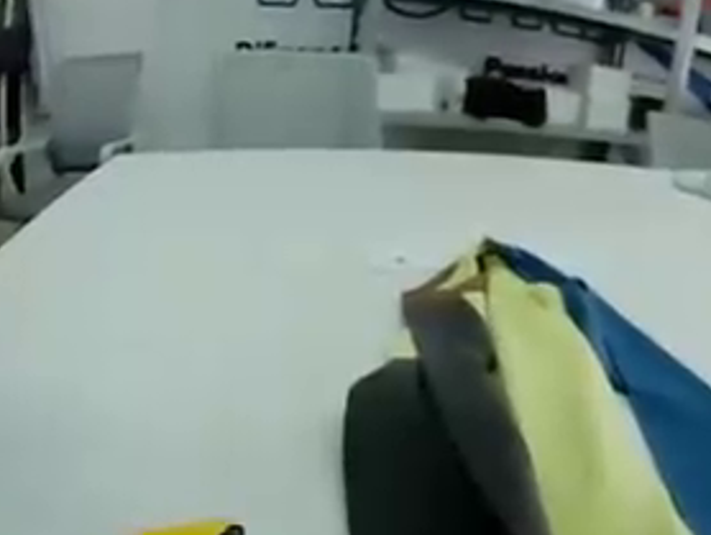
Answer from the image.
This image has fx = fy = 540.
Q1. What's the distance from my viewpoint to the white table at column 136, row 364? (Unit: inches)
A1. about 14.2 in

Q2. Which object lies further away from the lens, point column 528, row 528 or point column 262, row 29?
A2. point column 262, row 29

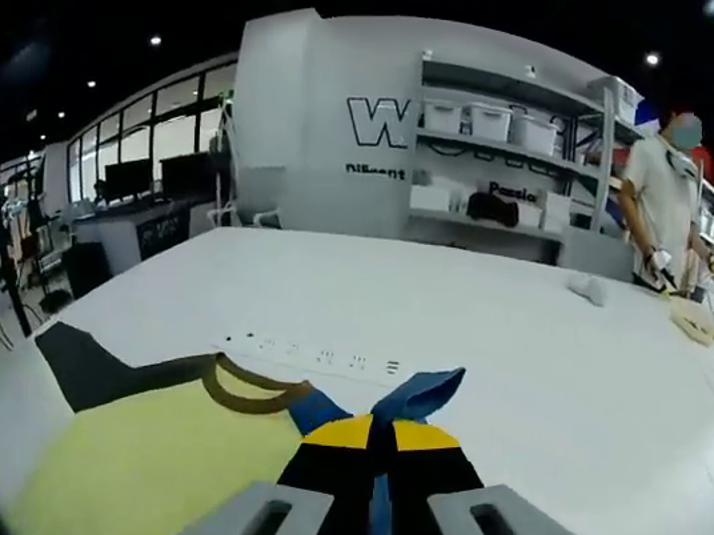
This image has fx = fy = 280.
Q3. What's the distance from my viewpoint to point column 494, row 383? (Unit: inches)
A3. about 11.7 in

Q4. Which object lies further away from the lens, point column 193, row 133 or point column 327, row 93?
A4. point column 193, row 133

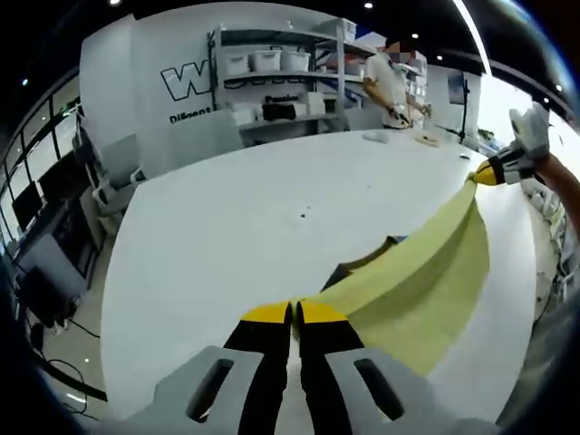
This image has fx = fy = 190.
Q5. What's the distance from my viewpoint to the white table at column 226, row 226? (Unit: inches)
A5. about 15.3 in

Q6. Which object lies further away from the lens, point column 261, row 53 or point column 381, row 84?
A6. point column 261, row 53

